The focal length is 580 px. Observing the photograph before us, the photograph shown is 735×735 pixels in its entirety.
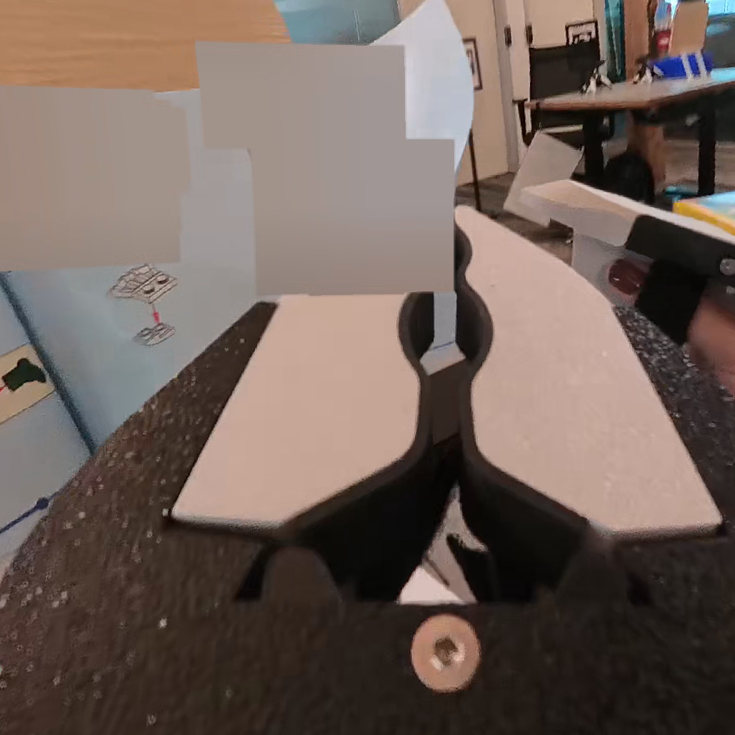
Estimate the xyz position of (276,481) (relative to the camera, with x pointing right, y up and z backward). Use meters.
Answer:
(-0.010, -0.012, -0.074)

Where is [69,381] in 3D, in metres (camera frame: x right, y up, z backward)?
(-0.094, 0.000, -0.205)

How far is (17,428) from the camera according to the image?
20.0 centimetres

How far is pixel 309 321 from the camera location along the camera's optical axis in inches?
3.71

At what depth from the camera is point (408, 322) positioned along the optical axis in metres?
0.095

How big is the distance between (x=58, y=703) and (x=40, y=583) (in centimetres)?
1.3

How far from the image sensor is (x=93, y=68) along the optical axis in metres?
0.234

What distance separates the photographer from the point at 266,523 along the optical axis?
0.230ft

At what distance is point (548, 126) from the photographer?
2.908m

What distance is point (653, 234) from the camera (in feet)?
0.655

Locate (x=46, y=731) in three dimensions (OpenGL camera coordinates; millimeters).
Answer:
(-24, -27, -55)

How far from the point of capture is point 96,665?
62 mm

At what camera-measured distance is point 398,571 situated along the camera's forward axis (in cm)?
34.0
